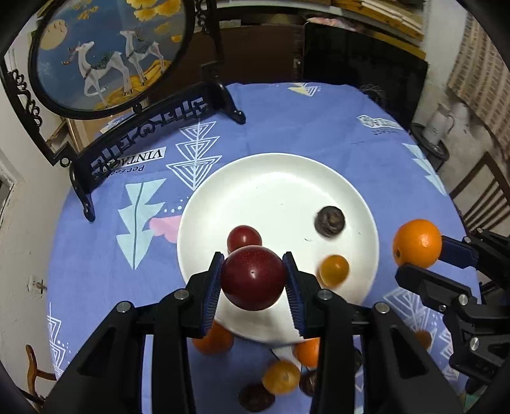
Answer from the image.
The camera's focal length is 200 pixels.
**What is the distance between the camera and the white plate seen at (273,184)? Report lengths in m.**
0.293 m.

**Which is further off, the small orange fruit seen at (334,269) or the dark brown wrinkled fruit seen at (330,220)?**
The dark brown wrinkled fruit.

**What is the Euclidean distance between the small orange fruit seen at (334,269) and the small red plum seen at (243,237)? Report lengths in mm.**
108 mm.

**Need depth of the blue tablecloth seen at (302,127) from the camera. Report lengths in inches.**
15.0 in.

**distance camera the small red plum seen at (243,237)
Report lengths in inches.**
8.4 in.

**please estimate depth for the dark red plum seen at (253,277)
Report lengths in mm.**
94 mm.

